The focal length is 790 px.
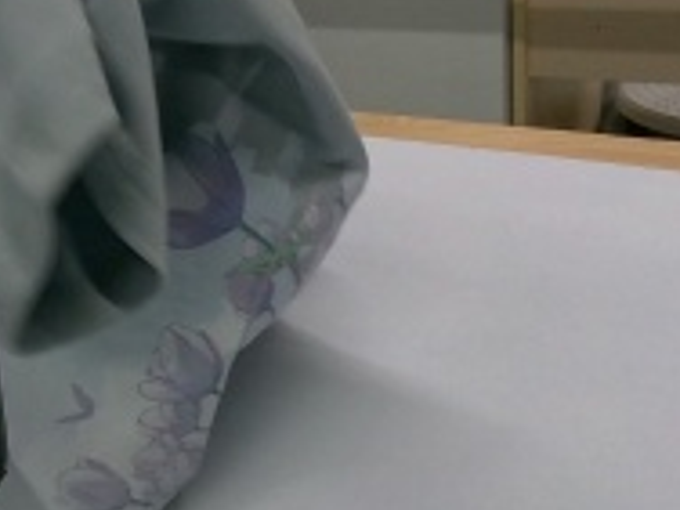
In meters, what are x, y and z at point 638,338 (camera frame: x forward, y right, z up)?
(0.318, 0.119, -0.033)

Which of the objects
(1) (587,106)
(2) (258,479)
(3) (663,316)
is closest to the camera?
(2) (258,479)

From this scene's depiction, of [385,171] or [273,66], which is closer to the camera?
[273,66]

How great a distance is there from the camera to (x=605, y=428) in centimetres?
27.5

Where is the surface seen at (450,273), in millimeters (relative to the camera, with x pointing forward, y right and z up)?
(379, 52, -9)

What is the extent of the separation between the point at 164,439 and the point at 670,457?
0.540ft

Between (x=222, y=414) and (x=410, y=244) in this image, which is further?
(x=410, y=244)

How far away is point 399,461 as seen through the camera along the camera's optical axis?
0.893ft

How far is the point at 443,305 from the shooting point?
0.354 metres

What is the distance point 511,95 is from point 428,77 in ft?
0.568

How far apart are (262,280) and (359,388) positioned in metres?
0.076

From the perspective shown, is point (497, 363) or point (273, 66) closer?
point (273, 66)

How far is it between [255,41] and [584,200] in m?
0.249

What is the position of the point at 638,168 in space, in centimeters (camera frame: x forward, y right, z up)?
(45.4, 16.9, 4.9)

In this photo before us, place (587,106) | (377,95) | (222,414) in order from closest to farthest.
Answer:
(222,414) < (377,95) < (587,106)

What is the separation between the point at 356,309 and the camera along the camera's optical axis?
1.181ft

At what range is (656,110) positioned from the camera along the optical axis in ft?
6.142

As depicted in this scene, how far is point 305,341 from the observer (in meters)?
0.341

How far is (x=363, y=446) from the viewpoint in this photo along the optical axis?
0.280 meters

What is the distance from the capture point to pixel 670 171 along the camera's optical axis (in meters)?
0.447

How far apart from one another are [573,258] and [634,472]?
140 millimetres

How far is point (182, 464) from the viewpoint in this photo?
0.811 ft

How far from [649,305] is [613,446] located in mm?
90
